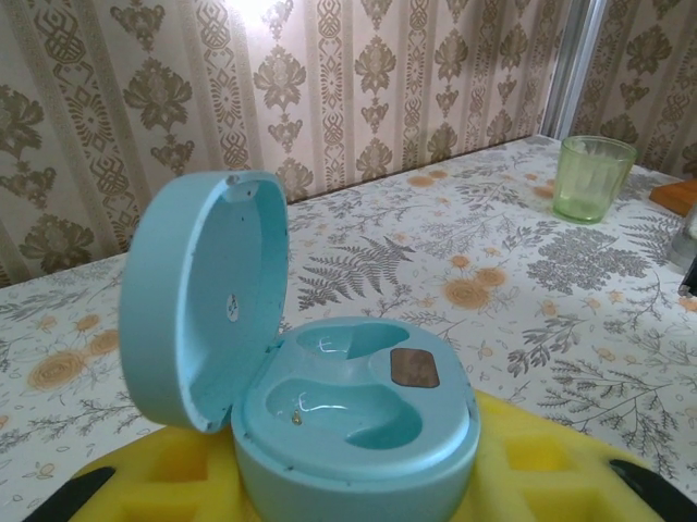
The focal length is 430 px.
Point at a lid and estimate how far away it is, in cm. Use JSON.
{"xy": [207, 261], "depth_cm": 7.3}
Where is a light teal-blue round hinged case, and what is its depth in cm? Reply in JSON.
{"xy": [352, 412], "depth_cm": 7.2}
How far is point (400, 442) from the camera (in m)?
0.066
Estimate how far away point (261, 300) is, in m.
0.100
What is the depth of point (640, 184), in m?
0.630
